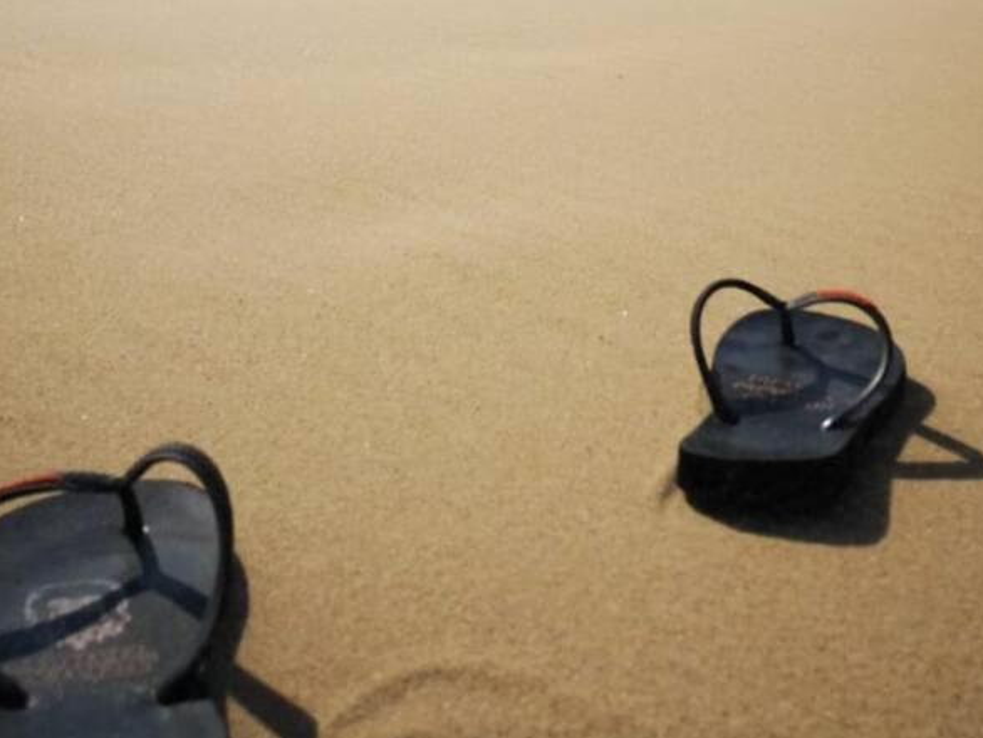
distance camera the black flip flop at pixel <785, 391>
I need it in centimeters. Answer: 57.6
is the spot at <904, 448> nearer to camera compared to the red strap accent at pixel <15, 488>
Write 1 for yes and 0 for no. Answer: 0
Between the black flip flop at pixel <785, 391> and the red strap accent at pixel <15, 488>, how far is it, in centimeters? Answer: 36.1
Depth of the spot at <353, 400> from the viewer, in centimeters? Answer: 61.1
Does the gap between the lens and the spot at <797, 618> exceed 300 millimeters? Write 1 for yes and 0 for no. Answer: 1
